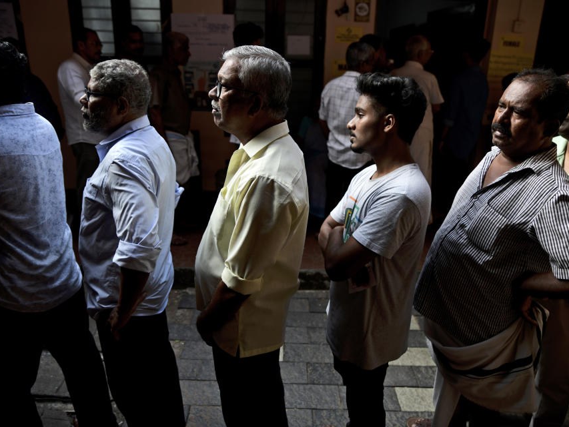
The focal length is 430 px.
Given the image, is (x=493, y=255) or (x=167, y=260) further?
(x=167, y=260)

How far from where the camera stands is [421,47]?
477 cm

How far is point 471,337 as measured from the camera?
1844 millimetres

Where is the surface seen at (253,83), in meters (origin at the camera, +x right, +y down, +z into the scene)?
(-0.12, -0.49, 1.65)

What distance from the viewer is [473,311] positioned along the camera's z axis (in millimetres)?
1816

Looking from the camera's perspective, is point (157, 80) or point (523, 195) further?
point (157, 80)

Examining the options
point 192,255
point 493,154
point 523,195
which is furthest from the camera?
point 192,255

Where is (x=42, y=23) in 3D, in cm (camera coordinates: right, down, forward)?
(-280, -221, 508)

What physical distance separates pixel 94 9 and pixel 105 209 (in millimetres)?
4245

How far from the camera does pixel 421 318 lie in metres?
3.71

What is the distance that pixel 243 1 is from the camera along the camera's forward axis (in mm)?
5177

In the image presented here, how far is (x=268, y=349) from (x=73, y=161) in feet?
15.0

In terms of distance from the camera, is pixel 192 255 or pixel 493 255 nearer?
pixel 493 255

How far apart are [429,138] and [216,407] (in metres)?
3.51

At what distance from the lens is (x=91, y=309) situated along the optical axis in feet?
6.81

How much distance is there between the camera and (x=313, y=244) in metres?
4.95

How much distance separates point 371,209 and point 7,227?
1564 millimetres

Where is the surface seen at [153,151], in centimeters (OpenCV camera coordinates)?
(-60, -28, 199)

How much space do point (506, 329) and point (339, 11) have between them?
4396 millimetres

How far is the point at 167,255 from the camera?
2.22 metres

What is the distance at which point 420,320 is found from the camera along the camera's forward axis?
3660mm

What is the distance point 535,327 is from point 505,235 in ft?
1.59

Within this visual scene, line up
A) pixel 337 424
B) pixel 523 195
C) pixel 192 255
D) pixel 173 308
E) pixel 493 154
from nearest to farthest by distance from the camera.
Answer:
pixel 523 195, pixel 493 154, pixel 337 424, pixel 173 308, pixel 192 255
